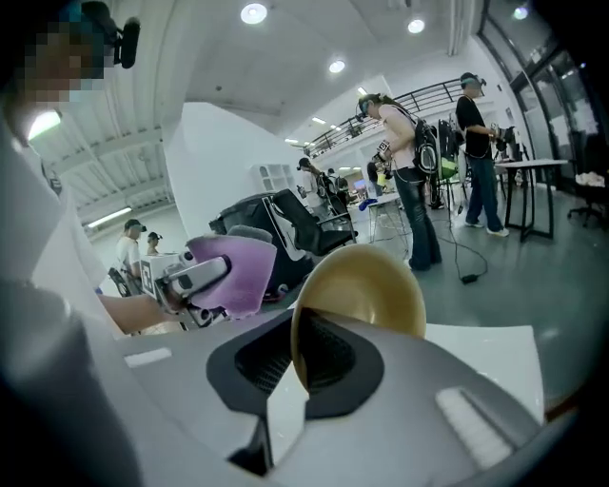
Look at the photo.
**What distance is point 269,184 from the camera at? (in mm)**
Its depth is about 2873 millimeters.

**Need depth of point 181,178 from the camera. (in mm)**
Around 1260 millimeters.

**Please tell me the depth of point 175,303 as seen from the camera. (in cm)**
The camera is 17.4 centimeters from point 175,303.

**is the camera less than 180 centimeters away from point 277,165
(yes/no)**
No

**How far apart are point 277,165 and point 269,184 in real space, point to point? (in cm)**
I'd say 57.4 centimeters.

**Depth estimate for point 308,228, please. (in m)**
Depth: 1.260 meters.

